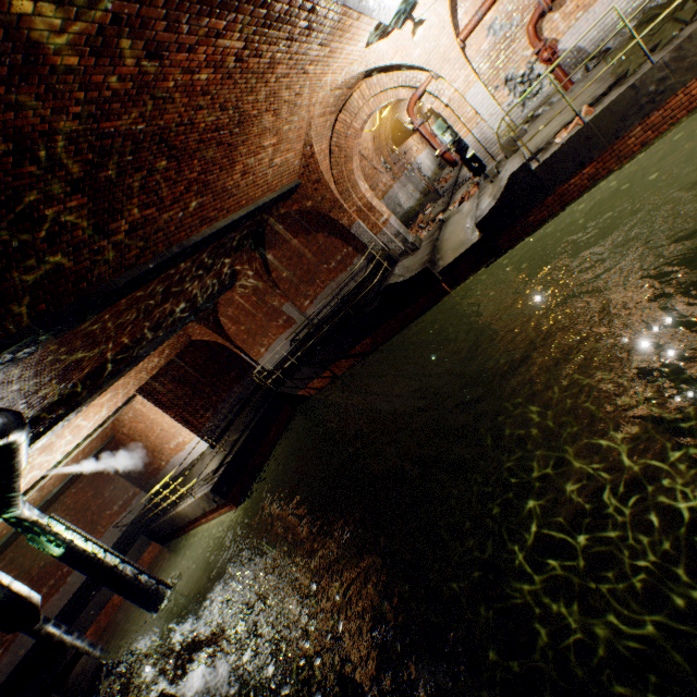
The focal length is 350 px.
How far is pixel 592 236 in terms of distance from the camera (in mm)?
8438

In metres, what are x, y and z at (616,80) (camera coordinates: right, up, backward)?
(5.63, 5.63, -7.31)

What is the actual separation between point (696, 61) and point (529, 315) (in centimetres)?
587

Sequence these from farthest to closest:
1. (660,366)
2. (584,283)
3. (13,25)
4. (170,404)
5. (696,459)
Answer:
(170,404), (584,283), (660,366), (696,459), (13,25)

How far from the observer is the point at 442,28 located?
328 inches

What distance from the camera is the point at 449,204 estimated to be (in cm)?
1504

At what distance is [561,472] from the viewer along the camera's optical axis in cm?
844

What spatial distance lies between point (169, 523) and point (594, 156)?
778 inches

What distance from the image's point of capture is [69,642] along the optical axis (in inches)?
507

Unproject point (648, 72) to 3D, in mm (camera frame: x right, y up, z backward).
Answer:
(5626, 5177, -6535)

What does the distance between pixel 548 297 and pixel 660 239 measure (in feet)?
8.44

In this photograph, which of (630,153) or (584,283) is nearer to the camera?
(630,153)

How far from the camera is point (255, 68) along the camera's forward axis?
509 centimetres

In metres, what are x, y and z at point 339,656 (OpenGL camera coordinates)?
(-0.25, -8.37, -9.48)

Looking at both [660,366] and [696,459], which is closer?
[696,459]

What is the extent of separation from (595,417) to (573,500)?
6.97 ft

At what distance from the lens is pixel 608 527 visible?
6.88m

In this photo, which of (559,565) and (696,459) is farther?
(559,565)

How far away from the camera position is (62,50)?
8.91 feet

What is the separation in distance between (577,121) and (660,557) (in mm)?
8518

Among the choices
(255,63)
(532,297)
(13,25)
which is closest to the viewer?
(13,25)

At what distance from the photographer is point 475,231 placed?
9734 millimetres

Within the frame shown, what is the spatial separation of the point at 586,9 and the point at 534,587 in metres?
12.6
